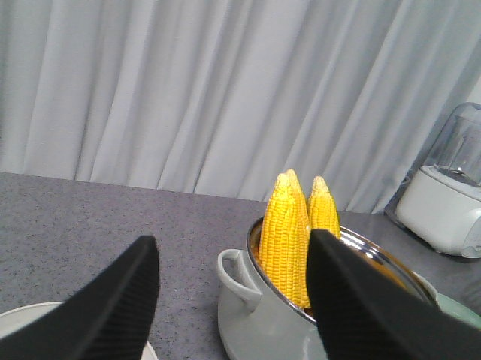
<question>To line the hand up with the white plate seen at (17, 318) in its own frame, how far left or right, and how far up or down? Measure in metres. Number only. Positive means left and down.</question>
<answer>[0.215, 0.215]</answer>
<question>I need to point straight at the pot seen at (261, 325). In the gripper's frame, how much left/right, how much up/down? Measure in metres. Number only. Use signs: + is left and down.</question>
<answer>[-0.034, 0.222]</answer>
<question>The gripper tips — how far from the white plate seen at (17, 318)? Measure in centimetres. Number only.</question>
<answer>36.5</answer>
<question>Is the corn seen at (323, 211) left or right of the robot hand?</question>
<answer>right</answer>
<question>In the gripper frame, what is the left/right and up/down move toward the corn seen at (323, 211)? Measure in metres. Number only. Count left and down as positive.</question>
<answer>[-0.134, 0.180]</answer>
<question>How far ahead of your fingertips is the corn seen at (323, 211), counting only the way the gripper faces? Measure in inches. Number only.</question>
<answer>13.9</answer>
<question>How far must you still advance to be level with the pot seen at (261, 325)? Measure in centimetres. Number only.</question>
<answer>19.2</answer>
